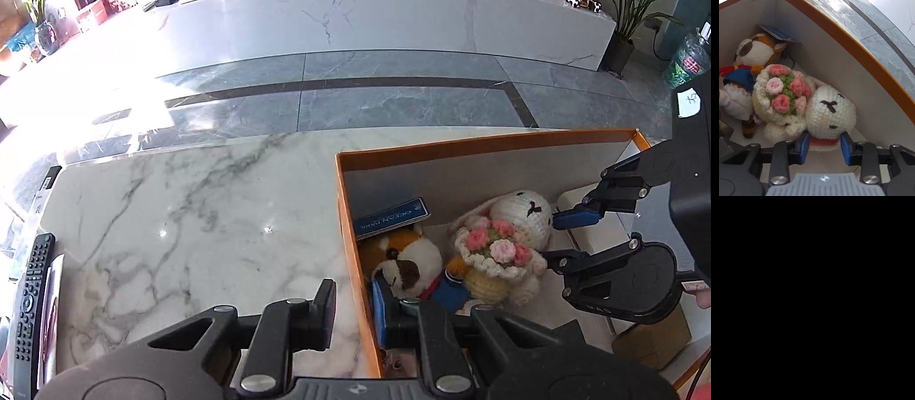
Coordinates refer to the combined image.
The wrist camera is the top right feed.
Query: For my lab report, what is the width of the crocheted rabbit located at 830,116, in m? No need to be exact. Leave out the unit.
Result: 0.05
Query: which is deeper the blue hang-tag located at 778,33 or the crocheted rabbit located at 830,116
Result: blue hang-tag
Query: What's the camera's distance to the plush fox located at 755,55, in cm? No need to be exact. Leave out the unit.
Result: 16
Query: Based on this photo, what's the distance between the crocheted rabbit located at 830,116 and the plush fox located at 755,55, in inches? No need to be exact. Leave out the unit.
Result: 4
